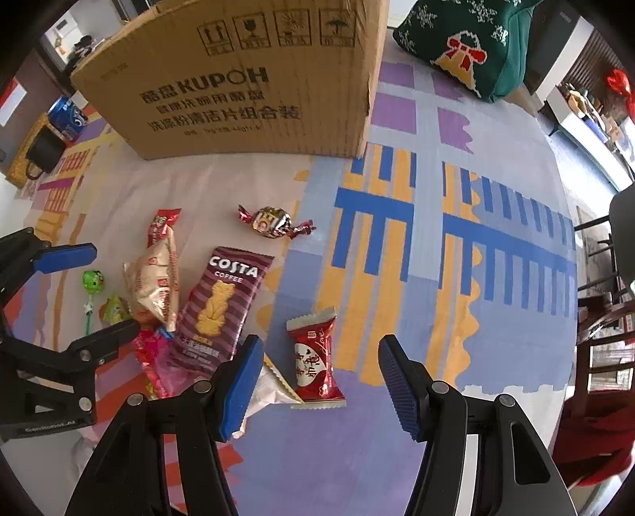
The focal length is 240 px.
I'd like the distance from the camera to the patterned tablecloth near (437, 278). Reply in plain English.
The range from the camera to the patterned tablecloth near (437, 278) is 6.4 in.
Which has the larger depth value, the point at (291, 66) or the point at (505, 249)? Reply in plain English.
Ranking the point at (291, 66) and the point at (505, 249) by depth, the farther comes out as the point at (505, 249).
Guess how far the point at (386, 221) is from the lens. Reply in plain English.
The range from the camera to the point at (386, 221) is 6.8 in.
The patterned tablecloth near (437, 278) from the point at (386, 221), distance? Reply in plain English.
In the real scene, the patterned tablecloth near (437, 278) and the point at (386, 221) are separated by 2.2 in, point to point.
